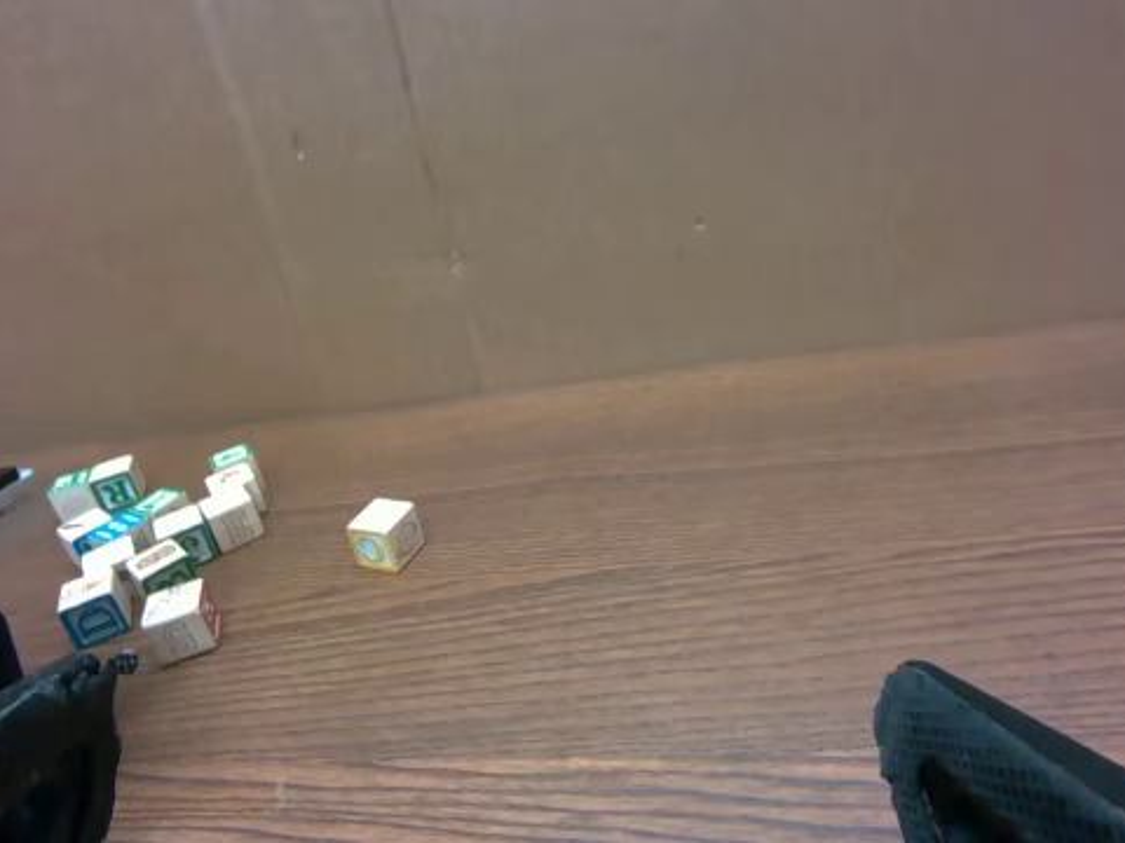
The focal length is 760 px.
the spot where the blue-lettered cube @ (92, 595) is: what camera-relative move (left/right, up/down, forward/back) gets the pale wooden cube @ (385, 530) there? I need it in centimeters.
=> 16.8 to the left, 3.8 down, 0.1 back
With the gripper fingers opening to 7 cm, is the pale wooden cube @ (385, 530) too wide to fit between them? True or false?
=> false
